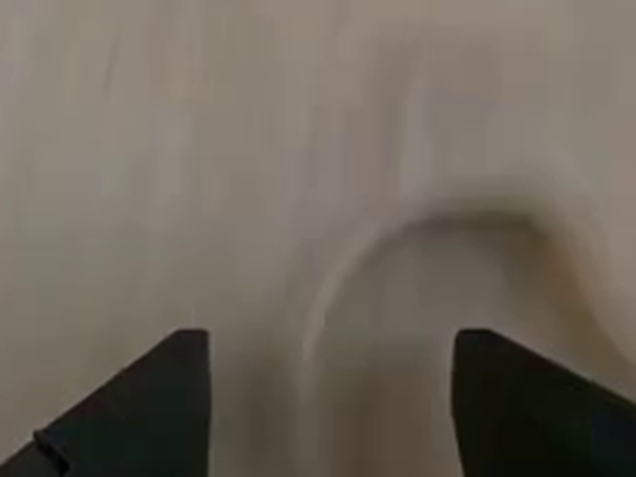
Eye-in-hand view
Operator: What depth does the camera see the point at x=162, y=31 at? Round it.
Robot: 12 cm
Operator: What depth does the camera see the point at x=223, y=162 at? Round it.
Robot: 12 cm
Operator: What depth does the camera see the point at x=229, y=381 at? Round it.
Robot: 11 cm
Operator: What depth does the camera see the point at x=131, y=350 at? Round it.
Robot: 11 cm
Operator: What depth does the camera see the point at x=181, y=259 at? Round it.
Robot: 11 cm
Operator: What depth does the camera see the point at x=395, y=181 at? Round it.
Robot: 12 cm
